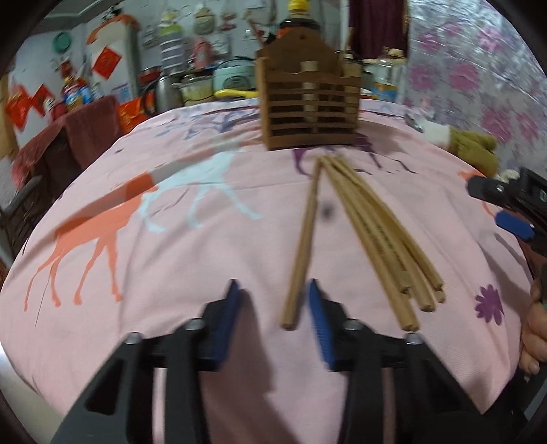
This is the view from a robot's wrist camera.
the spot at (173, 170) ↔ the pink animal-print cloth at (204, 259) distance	16.1 centimetres
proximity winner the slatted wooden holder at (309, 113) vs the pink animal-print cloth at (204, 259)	The pink animal-print cloth
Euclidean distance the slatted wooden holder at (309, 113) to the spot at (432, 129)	28.8 centimetres
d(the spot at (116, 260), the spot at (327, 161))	25.4 centimetres
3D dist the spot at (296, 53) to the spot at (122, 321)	37.7 centimetres
